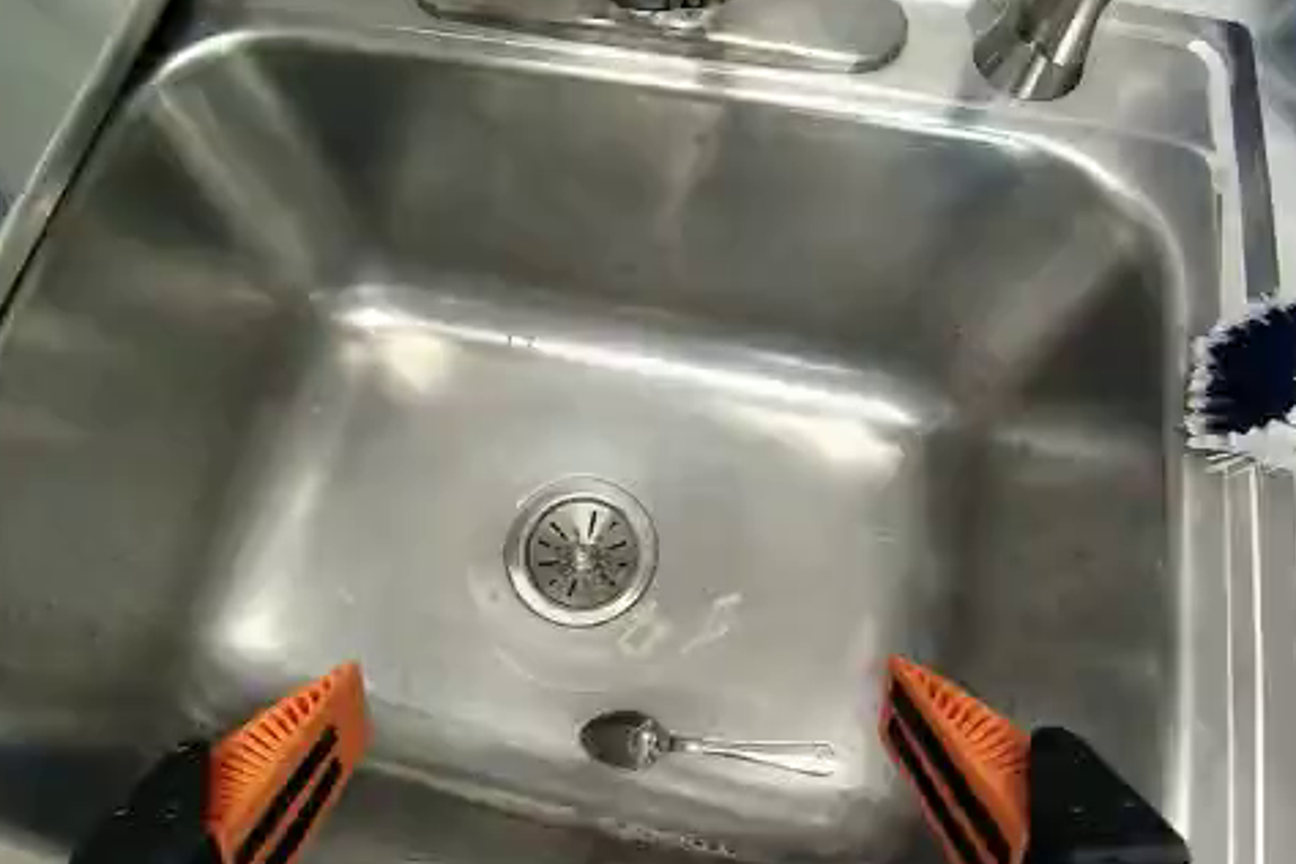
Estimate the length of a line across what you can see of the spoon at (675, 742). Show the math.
True size: about 16.5 cm
Edges: (580, 739), (832, 747)
Size in the image = sqrt((832 - 580)^2 + (747 - 739)^2) = 252 px
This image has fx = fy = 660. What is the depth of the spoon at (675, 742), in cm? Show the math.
Distance = focal length * true size / size in the image = 660 * 16.5 / 252 = 43.2 cm
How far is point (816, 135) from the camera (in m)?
0.335
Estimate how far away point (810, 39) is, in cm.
32.4
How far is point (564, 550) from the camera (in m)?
0.475
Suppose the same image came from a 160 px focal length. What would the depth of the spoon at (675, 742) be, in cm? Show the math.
Distance = focal length * true size / size in the image = 160 * 16.5 / 252 = 10.5 cm
